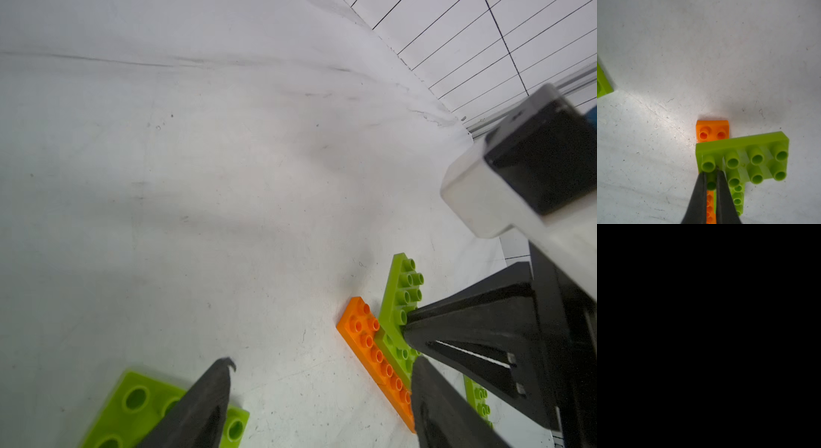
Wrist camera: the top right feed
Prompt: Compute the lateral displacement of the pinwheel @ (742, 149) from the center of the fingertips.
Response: Maybe 2.0 centimeters to the right.

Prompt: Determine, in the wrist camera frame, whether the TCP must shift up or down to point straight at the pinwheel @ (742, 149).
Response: Needs to go up.

